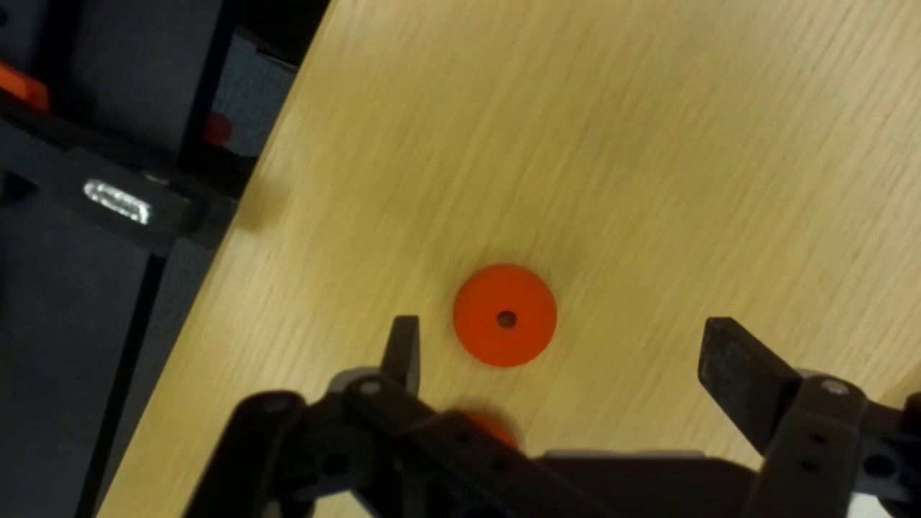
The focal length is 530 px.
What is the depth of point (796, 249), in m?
0.20
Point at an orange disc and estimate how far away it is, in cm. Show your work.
Location: (504, 303)
Edges: (468, 279), (540, 351)
Span in the image = sqrt((540 - 468)**2 + (351 - 279)**2) = 102 px
True span ~ 3.7 cm
Depth = focal length * true span / span in the image = 530 * 3.7 / 102 = 19.2 cm
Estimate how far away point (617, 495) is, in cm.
8.6
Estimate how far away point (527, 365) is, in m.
0.20
